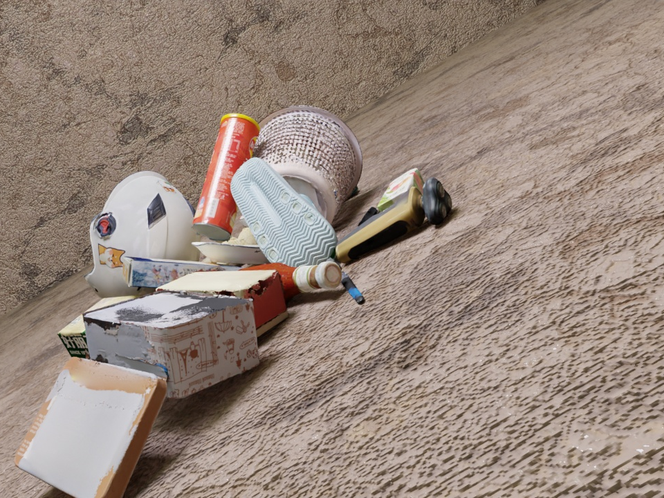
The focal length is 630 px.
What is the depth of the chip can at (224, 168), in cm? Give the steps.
Edge pixels: (243, 114), (209, 238)
Real span across the line of sight ~ 22.1 cm
Span in pixels = sqrt((243 - 209)**2 + (238 - 114)**2) = 129 px
Depth = focal length * real span / span in pixels = 630 * 22.1 / 129 = 107.9 cm
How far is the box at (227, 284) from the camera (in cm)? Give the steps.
Edge pixels: (156, 290), (283, 290)
Real span across the line of sight ~ 16.5 cm
Span in pixels = 283 - 156 = 127 px
Depth = focal length * real span / span in pixels = 630 * 16.5 / 127 = 81.9 cm
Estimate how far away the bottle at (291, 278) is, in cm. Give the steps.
Edge pixels: (240, 269), (338, 265)
Real span across the line of sight ~ 13.3 cm
Span in pixels = sqrt((338 - 240)**2 + (269 - 265)**2) = 98 px
Depth = focal length * real span / span in pixels = 630 * 13.3 / 98 = 85.5 cm
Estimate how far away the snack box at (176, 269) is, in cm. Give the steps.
Edge pixels: (121, 260), (239, 268)
Real span across the line of sight ~ 19.6 cm
Span in pixels = sqrt((239 - 121)**2 + (268 - 260)**2) = 118 px
Depth = focal length * real span / span in pixels = 630 * 19.6 / 118 = 104.6 cm
